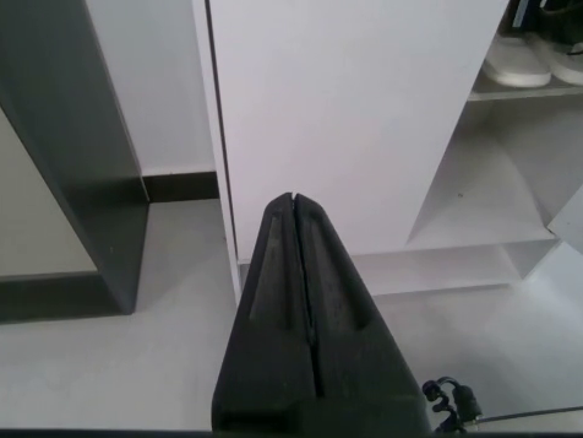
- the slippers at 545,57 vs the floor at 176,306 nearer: the slippers
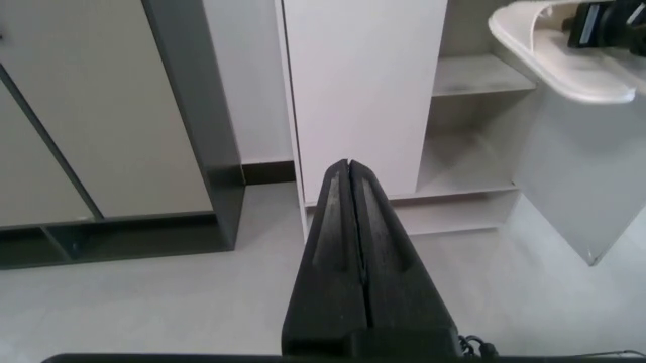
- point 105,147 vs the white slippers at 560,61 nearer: the white slippers at 560,61
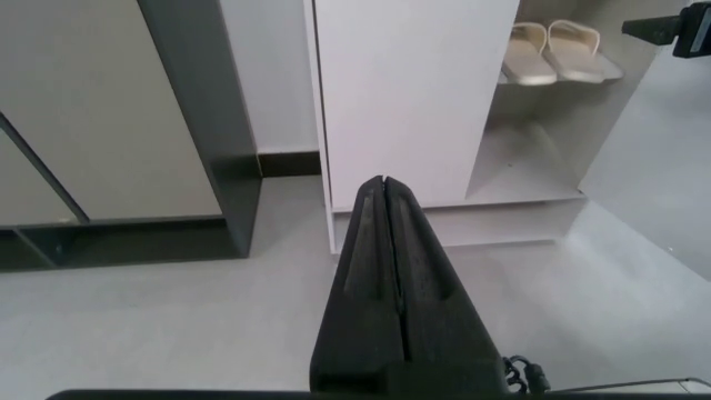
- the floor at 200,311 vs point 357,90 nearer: point 357,90
